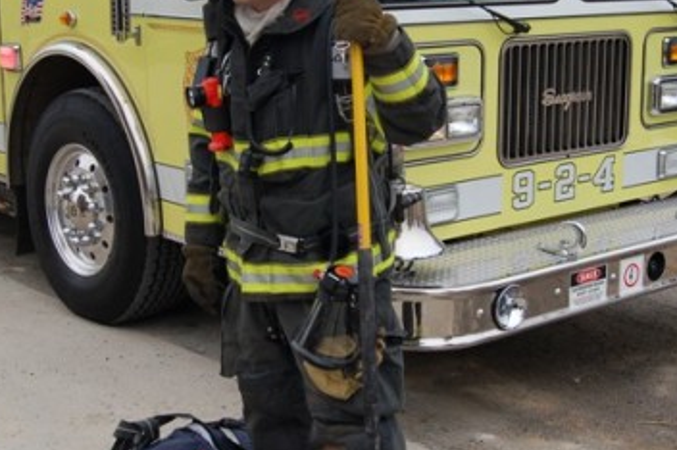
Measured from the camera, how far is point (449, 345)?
4.16 m

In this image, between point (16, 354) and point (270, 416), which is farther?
point (16, 354)

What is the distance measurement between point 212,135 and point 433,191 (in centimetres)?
150

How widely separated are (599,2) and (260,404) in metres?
2.57

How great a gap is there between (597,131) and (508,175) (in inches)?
21.8

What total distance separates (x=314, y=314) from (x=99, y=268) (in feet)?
8.92

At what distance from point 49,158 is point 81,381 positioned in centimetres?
121

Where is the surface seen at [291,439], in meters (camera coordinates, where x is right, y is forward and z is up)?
(-0.13, 3.39, -0.59)

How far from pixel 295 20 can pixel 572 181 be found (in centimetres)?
235

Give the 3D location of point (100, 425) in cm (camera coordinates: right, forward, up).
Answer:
(-86, 452, -73)

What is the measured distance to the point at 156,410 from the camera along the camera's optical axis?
467 cm

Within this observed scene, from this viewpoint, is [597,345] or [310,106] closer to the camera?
[310,106]

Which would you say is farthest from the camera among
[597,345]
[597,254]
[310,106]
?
[597,345]

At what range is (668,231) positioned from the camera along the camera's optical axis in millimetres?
4949

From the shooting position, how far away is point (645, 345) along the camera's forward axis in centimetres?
545

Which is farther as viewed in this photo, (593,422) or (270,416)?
(593,422)

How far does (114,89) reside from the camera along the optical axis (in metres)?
5.15

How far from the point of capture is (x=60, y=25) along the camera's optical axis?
18.1 feet

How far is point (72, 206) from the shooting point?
564cm

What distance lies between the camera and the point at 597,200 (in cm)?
523

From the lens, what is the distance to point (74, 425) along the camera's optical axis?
4.52m

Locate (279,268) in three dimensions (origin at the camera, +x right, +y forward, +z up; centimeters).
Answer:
(-15, 317, -11)

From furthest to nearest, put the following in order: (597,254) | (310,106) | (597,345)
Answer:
(597,345), (597,254), (310,106)
